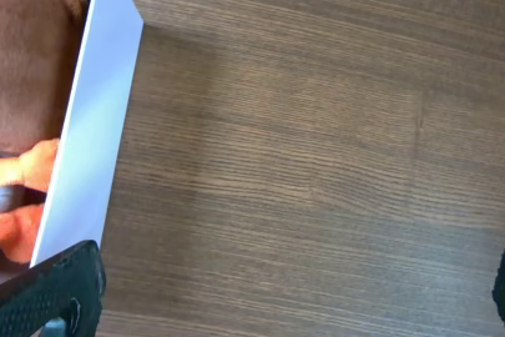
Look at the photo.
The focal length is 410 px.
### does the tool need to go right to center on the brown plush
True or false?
False.

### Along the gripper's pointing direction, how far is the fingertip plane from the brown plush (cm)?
12.7 centimeters.

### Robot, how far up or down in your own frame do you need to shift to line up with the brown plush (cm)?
1.8 centimeters up.

